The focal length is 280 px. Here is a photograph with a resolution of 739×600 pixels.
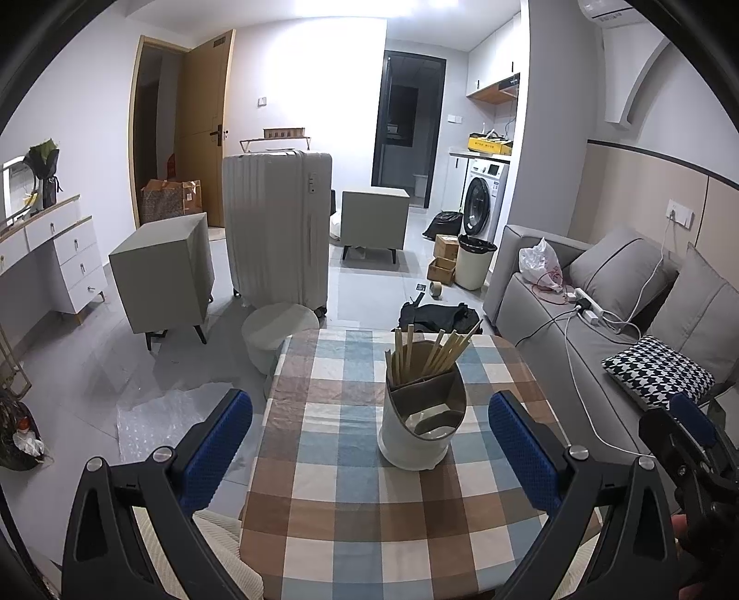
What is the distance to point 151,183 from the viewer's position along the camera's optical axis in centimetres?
177.5

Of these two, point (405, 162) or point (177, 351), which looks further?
point (405, 162)

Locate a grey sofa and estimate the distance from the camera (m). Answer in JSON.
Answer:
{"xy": [560, 339], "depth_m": 0.768}

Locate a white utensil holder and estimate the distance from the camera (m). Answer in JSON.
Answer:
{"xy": [420, 416], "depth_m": 0.362}

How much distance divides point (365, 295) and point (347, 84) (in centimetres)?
220.4

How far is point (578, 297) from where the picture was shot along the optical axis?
2.964ft

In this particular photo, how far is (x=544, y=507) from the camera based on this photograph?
61 mm

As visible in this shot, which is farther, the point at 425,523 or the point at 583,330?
the point at 583,330

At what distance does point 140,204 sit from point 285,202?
2057 millimetres

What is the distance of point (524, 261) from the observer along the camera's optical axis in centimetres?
104.4

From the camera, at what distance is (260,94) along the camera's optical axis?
6.729 ft

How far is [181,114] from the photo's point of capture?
1890 millimetres

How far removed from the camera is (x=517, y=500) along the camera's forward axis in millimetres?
340

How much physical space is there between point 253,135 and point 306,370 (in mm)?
2779

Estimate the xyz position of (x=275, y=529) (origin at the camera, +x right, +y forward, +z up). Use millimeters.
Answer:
(-127, 291, -292)

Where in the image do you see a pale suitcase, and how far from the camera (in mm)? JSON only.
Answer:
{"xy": [277, 231], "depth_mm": 941}

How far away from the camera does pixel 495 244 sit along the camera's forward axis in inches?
68.74

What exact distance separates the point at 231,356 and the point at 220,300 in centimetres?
48.0

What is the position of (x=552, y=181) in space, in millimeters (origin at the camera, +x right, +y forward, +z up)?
(1176, 1398, 858)

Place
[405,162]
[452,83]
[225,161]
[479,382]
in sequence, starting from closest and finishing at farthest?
[479,382] → [225,161] → [452,83] → [405,162]

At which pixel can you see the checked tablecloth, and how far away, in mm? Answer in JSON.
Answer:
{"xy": [350, 516], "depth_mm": 324}
